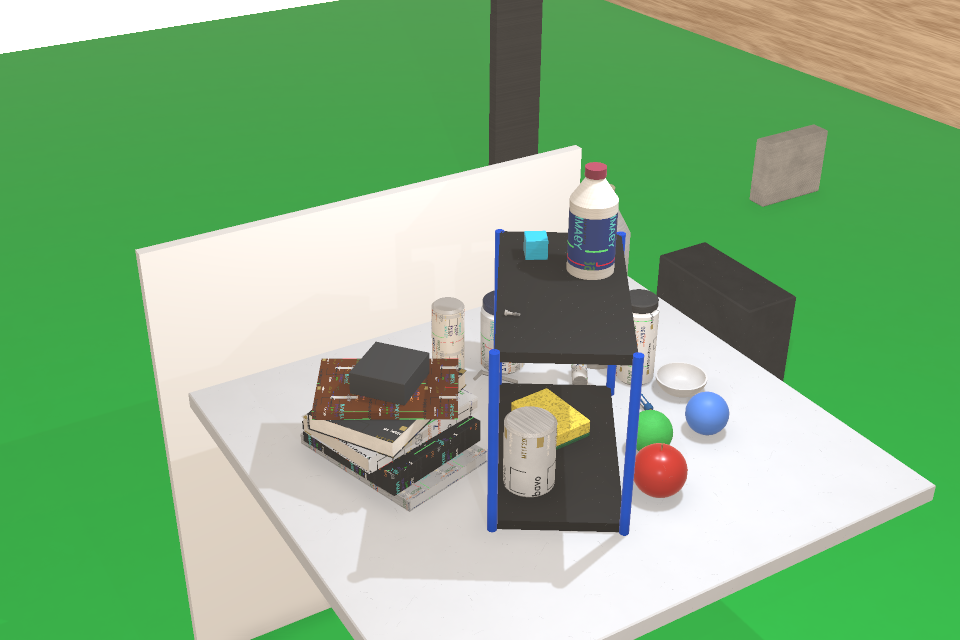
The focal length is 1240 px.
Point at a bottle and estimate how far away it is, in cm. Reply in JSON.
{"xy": [592, 226], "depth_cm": 168.8}
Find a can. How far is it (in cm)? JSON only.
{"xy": [448, 329], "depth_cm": 197.3}
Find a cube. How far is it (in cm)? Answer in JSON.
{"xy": [535, 245], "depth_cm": 176.8}
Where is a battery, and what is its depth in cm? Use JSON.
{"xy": [579, 374], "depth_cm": 200.3}
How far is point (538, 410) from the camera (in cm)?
174.0
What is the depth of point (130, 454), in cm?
303.7
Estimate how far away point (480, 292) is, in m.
2.416
